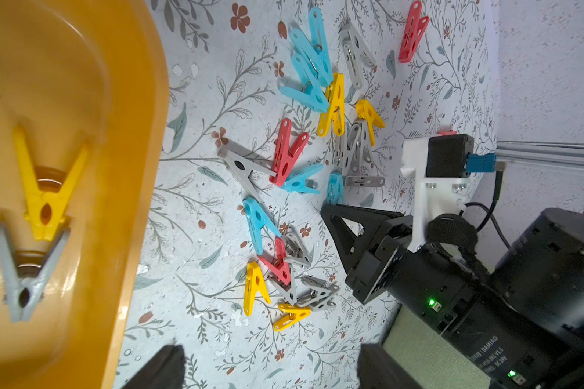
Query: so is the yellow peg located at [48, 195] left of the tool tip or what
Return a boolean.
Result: true
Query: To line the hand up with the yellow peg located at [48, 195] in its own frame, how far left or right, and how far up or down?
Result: left: 12 cm; up: 4 cm
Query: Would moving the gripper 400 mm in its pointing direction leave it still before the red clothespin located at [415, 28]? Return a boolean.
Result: false
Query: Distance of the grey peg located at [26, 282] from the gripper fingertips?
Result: approx. 15 cm
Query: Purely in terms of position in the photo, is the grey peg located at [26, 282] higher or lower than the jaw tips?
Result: higher
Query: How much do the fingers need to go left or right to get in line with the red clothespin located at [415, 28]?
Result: right: 17 cm
